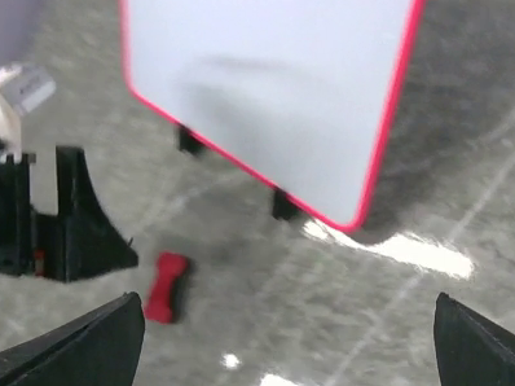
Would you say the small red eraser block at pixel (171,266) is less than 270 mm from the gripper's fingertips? Nope.
